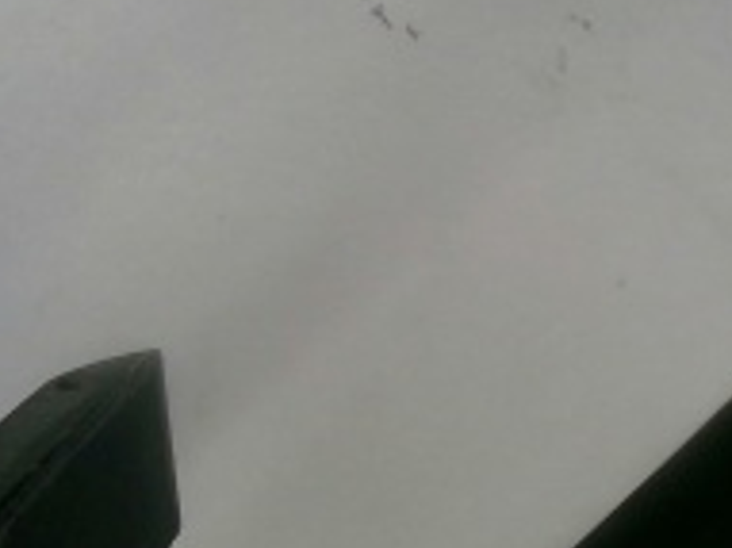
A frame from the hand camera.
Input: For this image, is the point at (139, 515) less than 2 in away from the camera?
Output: No
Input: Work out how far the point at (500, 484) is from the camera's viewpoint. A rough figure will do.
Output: 10 in from the camera.
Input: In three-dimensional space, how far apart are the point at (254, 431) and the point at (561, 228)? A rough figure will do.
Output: I get 4 in.
